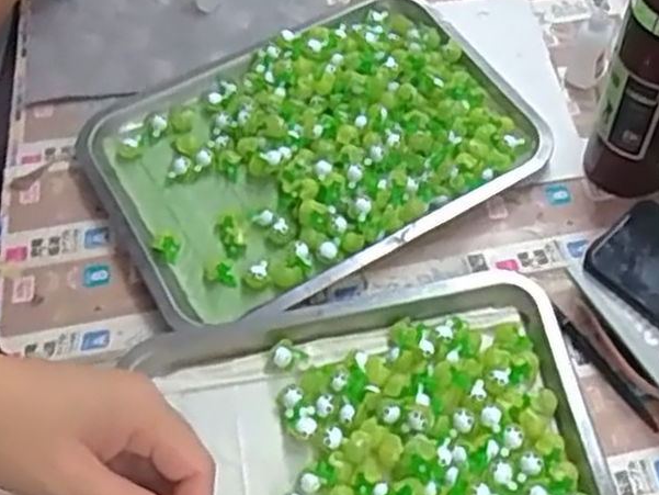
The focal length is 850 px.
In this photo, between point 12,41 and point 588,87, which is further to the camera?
point 12,41

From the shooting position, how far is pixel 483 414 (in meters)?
0.575

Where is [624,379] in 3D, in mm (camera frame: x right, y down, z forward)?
(209, 93, 587)

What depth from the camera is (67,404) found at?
1.110ft

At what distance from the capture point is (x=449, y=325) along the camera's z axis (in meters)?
0.622

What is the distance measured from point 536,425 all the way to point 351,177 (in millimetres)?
255

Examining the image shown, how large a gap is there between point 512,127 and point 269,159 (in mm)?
216

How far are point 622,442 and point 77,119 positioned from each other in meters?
0.567

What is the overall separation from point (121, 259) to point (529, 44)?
0.436 metres

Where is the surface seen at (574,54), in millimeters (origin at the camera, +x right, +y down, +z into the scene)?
(238, -188, 796)

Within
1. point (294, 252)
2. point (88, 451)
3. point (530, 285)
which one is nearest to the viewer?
point (88, 451)

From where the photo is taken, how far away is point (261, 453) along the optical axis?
1.947 ft

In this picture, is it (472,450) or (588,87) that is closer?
(472,450)

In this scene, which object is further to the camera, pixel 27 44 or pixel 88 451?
pixel 27 44

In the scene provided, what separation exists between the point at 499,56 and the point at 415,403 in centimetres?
38.6

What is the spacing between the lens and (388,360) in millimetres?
610

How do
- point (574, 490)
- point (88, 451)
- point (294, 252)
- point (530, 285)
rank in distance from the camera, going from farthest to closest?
point (294, 252) → point (530, 285) → point (574, 490) → point (88, 451)

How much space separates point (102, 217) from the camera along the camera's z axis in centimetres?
74.5

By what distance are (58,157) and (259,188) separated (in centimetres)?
18.9

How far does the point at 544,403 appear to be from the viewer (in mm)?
579

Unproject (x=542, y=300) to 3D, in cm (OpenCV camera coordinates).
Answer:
(15.9, 4.0, 62.3)

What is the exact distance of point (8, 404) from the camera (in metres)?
0.334

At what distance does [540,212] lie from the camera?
0.707 metres
